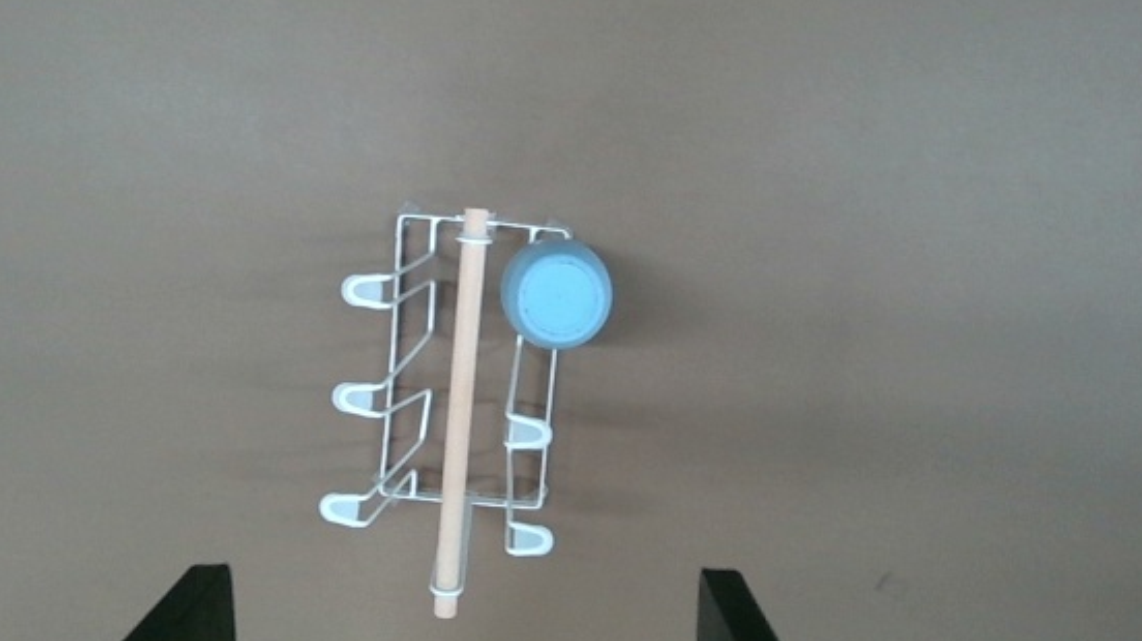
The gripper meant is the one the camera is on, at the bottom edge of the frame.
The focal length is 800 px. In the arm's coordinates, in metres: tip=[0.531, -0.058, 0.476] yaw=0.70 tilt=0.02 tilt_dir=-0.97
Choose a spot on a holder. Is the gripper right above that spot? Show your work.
Holder: pixel (464, 412)
Going straight down, the gripper lands at: (504, 326)
Gap right in the picture ≈ -0.022 m
Gap up in the picture ≈ -0.029 m
Picture right, in the arm's axes = (cos(yaw), sin(yaw)) = (cos(0.70), sin(0.70)) = (0.765, 0.644)
Picture up, in the arm's axes = (-sin(yaw), cos(yaw)) = (-0.644, 0.765)
Move = gap right × picture right + gap up × picture up = -0.022 × (0.765, 0.644) + (-0.029) × (-0.644, 0.765) = (0.002, -0.036) m
Goal = tip + move = (0.531, -0.058) + (0.002, -0.036) = (0.533, -0.094) m
Length of the move = √(0.002² + (-0.036)²) = 0.036 m
Lined up (within 0.02 m)? 0.036 ≥ 0.02, so no
